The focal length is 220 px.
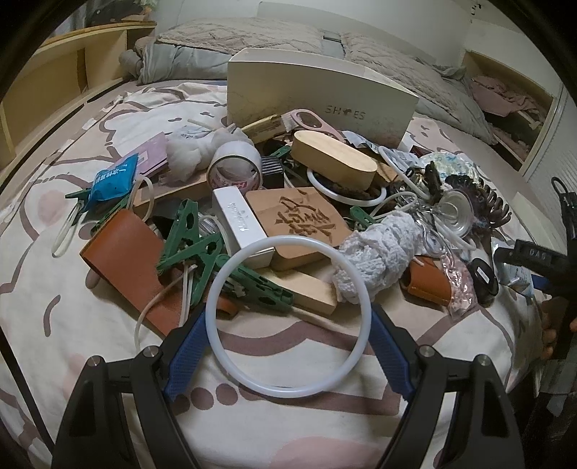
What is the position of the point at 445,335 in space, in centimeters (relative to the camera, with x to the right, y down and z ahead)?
(12.7, 7.0, 13.2)

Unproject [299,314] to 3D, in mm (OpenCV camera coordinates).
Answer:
(8, 42, 134)

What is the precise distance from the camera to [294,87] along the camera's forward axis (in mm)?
253

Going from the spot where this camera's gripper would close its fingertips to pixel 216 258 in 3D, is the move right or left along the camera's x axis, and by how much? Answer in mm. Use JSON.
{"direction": "left", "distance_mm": 39}

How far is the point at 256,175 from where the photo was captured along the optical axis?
0.162m

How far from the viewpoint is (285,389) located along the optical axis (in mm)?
93

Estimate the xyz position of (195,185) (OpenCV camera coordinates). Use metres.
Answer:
(-0.075, -0.050, 0.166)

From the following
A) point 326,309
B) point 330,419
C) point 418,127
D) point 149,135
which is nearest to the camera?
point 330,419

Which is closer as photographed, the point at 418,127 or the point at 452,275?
the point at 452,275

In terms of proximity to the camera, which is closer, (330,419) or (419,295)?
(330,419)

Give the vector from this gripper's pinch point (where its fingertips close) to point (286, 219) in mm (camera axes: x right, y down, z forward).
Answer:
(0, -54, 23)

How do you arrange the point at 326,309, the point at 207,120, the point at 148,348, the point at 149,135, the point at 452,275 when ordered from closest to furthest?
the point at 148,348 → the point at 326,309 → the point at 452,275 → the point at 149,135 → the point at 207,120

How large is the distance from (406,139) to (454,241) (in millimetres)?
352

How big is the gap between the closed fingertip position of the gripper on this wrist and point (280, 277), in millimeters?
18

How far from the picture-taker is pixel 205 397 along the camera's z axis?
0.090 meters

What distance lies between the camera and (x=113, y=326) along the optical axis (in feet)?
0.323

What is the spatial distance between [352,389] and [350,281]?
0.210 feet

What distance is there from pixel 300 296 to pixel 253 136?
20.4 cm

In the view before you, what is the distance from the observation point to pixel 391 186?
0.200 m

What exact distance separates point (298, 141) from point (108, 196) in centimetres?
18.5

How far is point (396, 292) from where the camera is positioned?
0.501 feet

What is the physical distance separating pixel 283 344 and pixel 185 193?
0.136m

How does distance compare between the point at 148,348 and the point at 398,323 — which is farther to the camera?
the point at 398,323

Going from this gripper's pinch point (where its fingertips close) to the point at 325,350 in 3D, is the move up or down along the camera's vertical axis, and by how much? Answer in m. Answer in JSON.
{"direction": "down", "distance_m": 0.026}

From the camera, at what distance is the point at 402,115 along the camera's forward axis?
0.286 meters

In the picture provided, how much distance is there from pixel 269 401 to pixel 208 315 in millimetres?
55

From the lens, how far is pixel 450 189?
7.53 inches
